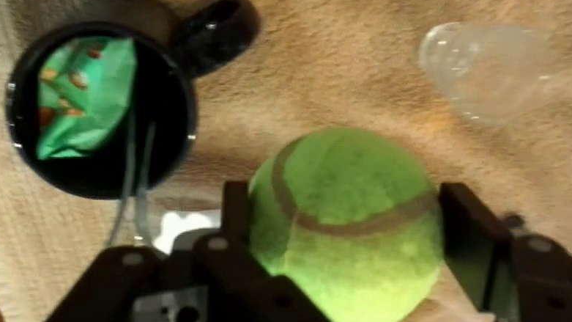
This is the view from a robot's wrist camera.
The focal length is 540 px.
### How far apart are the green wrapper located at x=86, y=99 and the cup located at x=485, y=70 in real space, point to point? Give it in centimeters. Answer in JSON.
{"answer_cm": 23.8}

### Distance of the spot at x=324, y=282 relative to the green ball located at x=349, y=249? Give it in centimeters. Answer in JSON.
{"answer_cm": 1.1}

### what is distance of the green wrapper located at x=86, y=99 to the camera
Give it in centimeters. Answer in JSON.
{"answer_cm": 23.6}

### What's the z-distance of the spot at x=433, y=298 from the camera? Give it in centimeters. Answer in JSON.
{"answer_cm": 39.1}

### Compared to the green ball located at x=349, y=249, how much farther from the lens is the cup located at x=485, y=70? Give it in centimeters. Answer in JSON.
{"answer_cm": 20.0}

